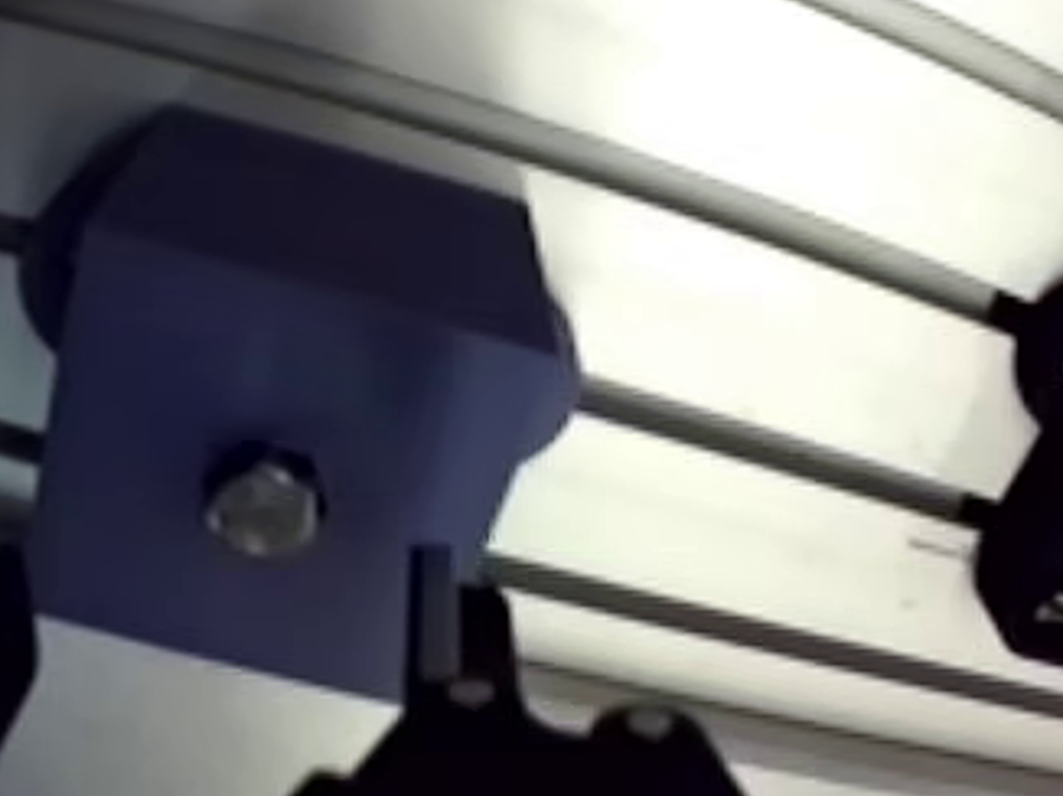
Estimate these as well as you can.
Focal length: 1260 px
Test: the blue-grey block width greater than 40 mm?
Yes.

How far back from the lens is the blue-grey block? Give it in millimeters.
184 mm.

